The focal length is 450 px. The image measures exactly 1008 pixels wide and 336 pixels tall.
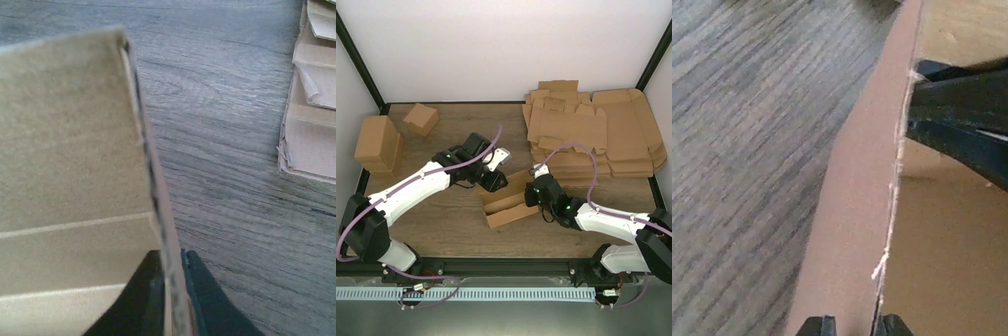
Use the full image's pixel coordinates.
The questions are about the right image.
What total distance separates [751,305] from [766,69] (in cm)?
13.1

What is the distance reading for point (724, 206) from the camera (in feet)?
0.793

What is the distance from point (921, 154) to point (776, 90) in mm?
94

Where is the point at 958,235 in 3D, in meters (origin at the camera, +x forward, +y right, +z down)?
(0.222, 0.059, 0.033)

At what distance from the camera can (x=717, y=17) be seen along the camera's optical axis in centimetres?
26.0

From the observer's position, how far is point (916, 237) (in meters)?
0.230

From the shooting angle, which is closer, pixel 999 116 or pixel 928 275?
pixel 999 116

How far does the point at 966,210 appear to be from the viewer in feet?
0.735

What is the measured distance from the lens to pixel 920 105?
0.505 feet

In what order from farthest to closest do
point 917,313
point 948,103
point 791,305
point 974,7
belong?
1. point 791,305
2. point 917,313
3. point 948,103
4. point 974,7

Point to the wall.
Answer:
[847, 243]

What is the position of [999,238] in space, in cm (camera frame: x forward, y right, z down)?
(21.2, 7.6, 3.4)

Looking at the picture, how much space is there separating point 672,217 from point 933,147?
14.0cm

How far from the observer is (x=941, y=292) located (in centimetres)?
21.9

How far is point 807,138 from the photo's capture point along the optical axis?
261 millimetres

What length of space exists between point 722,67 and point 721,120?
1.21 inches

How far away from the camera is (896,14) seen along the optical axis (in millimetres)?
292

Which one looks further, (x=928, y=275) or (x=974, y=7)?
(x=928, y=275)
